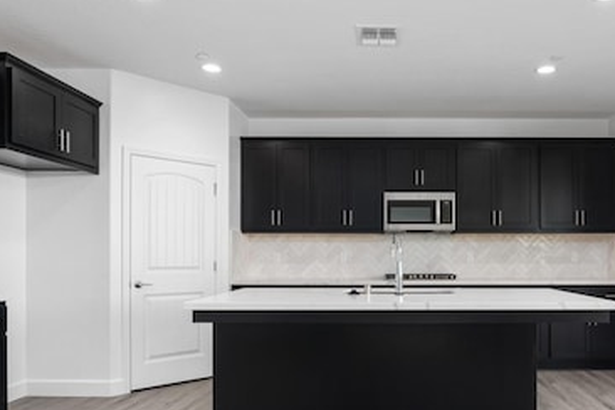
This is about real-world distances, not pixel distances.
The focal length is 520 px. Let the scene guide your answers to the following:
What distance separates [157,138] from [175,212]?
665mm

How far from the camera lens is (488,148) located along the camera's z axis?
5.44 m

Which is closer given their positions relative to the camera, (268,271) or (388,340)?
(388,340)

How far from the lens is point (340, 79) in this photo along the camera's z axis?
471 cm

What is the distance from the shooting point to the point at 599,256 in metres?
5.43

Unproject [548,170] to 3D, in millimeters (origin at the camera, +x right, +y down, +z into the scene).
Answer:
(2593, -378, 5340)

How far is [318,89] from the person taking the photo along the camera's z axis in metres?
5.02

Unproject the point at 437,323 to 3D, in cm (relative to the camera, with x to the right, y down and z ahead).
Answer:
(72, 65, 276)

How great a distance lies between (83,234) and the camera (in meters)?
4.70

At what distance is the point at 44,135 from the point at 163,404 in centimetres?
216

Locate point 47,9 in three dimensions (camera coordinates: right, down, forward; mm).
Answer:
(-1558, -1188, 3694)

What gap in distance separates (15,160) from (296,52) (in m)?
2.22

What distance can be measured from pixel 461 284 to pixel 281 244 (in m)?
2.09

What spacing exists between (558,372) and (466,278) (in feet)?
4.57

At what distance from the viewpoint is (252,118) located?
617 cm

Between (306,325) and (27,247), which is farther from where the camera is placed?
(27,247)

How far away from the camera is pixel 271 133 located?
613 centimetres

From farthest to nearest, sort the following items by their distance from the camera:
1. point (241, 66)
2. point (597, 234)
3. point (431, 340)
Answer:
point (597, 234)
point (241, 66)
point (431, 340)

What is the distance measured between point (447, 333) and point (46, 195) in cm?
354

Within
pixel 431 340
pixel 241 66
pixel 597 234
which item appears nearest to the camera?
pixel 431 340

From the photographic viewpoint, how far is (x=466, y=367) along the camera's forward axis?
2.95 metres

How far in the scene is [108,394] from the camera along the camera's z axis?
455 centimetres

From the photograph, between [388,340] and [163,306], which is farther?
[163,306]
